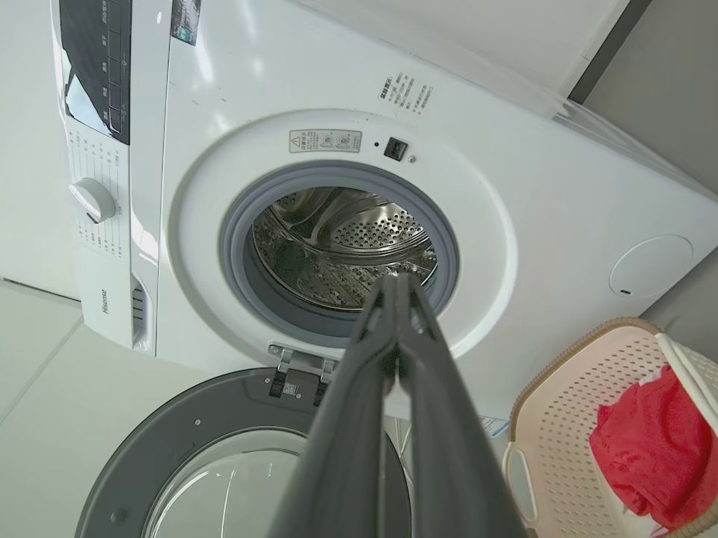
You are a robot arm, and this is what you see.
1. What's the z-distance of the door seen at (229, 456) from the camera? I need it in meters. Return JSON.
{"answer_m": 0.562}
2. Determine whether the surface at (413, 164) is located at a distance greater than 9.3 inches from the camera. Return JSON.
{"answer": true}
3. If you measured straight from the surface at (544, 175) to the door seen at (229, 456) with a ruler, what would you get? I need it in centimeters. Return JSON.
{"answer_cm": 58.0}
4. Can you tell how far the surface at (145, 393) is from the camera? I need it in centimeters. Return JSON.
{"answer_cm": 122.7}
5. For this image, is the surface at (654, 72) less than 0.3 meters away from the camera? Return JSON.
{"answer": false}
